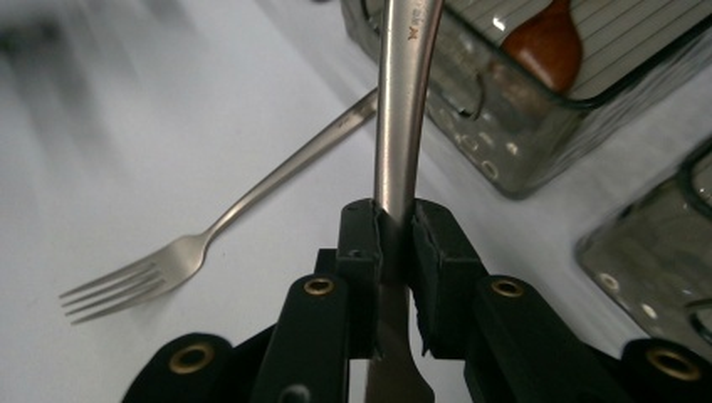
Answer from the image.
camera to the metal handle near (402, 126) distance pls approximately 85 mm
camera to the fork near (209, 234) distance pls approximately 190 mm
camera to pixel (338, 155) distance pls approximately 196 mm
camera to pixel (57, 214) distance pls approximately 213 mm
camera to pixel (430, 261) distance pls approximately 77 mm
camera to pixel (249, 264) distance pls approximately 181 mm
